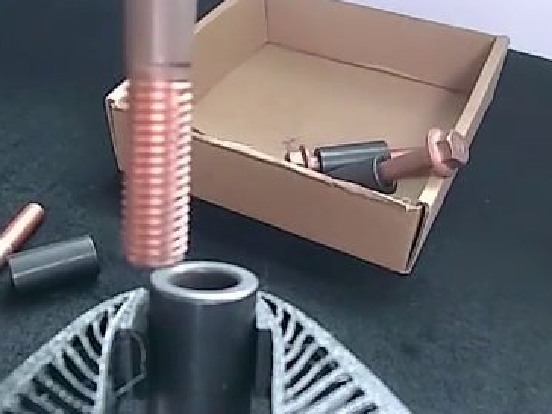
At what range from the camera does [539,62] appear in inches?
16.86

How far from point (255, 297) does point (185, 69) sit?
0.138 feet

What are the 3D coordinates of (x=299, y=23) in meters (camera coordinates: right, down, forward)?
(0.014, -0.110, 0.410)

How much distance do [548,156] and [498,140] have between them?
2.6 cm

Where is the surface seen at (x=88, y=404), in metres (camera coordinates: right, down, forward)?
(-0.027, 0.028, 0.097)

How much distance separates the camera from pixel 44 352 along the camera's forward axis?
0.103m

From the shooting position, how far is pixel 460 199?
1.077 ft

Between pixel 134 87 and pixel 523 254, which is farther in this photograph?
pixel 523 254

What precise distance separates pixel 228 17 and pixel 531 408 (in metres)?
0.247

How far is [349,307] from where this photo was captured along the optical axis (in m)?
0.274

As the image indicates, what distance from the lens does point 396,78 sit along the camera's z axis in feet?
1.315

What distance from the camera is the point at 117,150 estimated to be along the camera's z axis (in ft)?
1.053

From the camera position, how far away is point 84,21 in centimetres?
44.0

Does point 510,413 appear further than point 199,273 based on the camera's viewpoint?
Yes

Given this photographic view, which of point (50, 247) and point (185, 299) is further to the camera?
point (50, 247)

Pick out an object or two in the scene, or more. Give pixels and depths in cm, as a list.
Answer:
- sleeve (203, 373): 11.3 cm

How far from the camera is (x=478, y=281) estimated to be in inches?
11.38

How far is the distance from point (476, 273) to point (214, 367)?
7.96 inches
